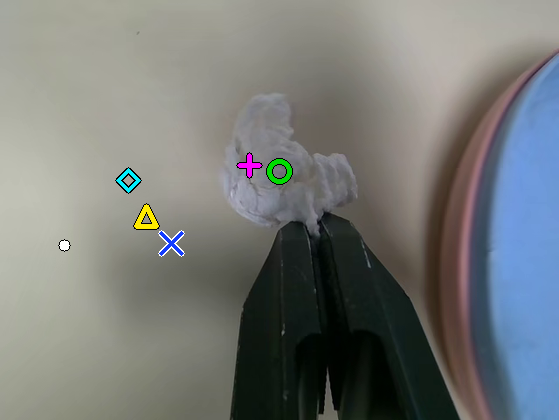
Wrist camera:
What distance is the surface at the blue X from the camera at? 3.8 inches
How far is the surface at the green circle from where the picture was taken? 3.6 inches
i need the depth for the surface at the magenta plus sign 3.7 inches
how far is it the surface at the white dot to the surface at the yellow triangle 0.9 inches
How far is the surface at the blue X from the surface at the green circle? 1.4 inches
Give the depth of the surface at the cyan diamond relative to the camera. 3.7 inches
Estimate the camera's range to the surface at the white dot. 3.5 inches
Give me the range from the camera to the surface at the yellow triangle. 3.7 inches
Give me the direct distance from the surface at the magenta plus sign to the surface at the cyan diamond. 1.3 inches
